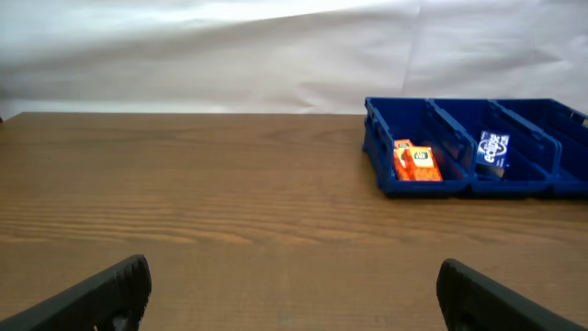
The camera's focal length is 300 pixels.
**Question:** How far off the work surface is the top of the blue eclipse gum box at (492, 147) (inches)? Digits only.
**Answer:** 2.8

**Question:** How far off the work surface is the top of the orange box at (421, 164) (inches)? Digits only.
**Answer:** 1.8

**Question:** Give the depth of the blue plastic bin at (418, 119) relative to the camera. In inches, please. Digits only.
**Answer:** 18.4

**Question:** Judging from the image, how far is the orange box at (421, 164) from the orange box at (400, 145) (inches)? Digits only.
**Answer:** 1.8

